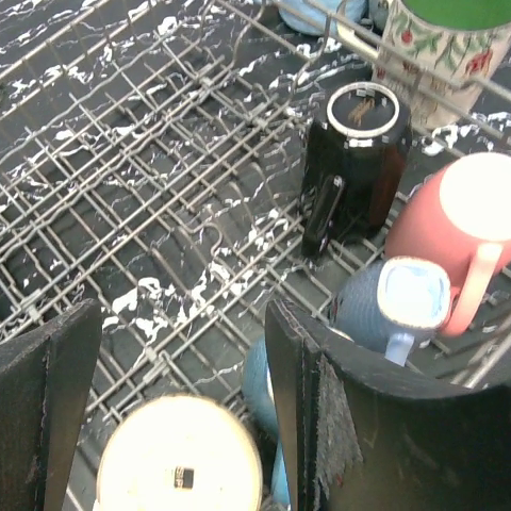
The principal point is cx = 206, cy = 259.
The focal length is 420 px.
Operator: what's the x/y/z offset of the cup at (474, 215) from the fingertips in m? camera axes: x right, y down, z forward
Robot: [0.170, -0.043, 0.101]
Operator: Give the green-lined mug's location relative to the fingertip point as (x, y, z) in m; axes follow the camera with x right, y down, z forward.
Robot: [0.204, -0.185, 0.168]
